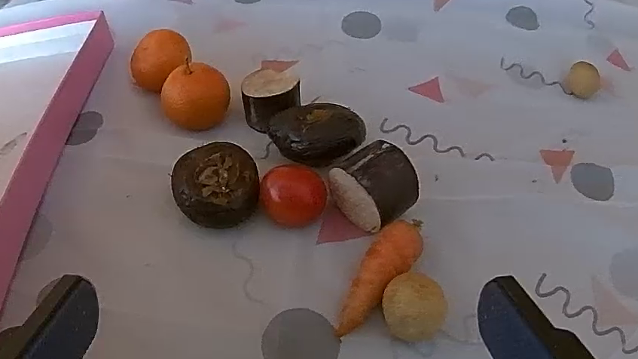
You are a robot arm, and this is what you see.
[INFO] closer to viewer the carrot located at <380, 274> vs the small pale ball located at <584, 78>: The carrot
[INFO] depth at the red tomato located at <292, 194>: 0.20 m
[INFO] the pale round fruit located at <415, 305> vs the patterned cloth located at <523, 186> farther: The patterned cloth
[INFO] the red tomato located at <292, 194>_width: 0.03 m
